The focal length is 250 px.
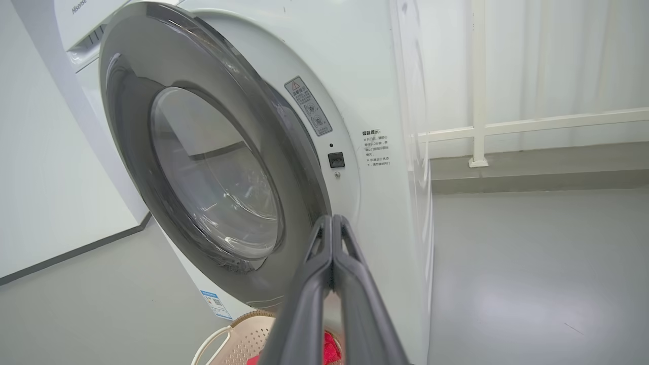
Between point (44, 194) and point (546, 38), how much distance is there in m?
2.49

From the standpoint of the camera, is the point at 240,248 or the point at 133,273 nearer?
the point at 240,248

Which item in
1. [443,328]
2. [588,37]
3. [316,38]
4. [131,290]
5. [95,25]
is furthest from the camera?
[131,290]

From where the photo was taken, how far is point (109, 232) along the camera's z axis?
5.132 ft

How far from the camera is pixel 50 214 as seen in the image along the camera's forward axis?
138.9 cm

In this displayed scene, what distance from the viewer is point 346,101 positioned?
0.960 feet

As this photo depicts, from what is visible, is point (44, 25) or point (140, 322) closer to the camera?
point (140, 322)

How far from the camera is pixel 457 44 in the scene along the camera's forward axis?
0.92 meters

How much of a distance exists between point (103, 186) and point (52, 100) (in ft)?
1.77

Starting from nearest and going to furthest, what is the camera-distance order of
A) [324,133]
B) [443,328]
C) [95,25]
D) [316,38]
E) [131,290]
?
[316,38]
[324,133]
[95,25]
[443,328]
[131,290]

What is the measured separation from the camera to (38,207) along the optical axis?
4.435 feet

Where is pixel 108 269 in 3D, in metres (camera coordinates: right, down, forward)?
(-1.066, 0.451, 1.226)

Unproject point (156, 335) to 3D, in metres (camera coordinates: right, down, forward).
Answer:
(-0.503, 0.477, 0.749)

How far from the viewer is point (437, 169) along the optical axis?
107.5 centimetres

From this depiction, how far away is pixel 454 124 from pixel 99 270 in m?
1.85

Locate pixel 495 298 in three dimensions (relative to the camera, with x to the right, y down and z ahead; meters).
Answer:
(0.417, 0.280, 0.571)

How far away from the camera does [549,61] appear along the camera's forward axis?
2.788 ft

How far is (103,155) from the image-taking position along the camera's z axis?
152.1cm

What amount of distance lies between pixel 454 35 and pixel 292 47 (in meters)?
0.92

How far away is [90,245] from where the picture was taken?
4.987 ft

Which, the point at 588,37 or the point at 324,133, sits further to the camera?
the point at 588,37

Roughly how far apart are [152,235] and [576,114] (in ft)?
6.90

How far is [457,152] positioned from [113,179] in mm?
1975
